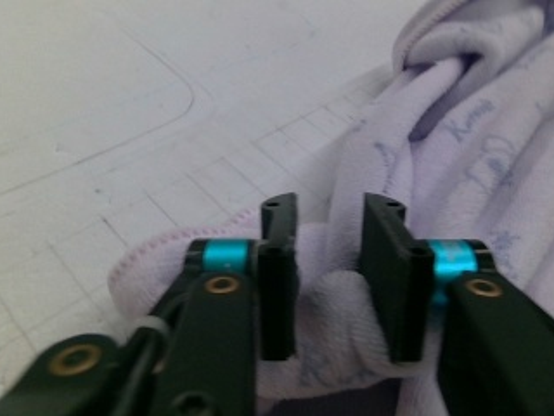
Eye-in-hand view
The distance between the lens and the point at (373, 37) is thirty centimetres.
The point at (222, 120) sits twenty centimetres from the camera.
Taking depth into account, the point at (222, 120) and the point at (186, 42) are eight centimetres apart.
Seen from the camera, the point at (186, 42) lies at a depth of twenty-four centimetres.
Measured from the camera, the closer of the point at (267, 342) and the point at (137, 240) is the point at (267, 342).
